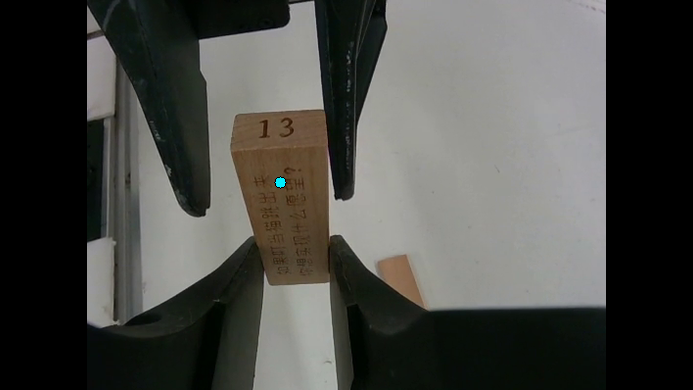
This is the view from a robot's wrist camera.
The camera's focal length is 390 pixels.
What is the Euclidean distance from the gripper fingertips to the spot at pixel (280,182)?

About 1.8 inches straight-line.

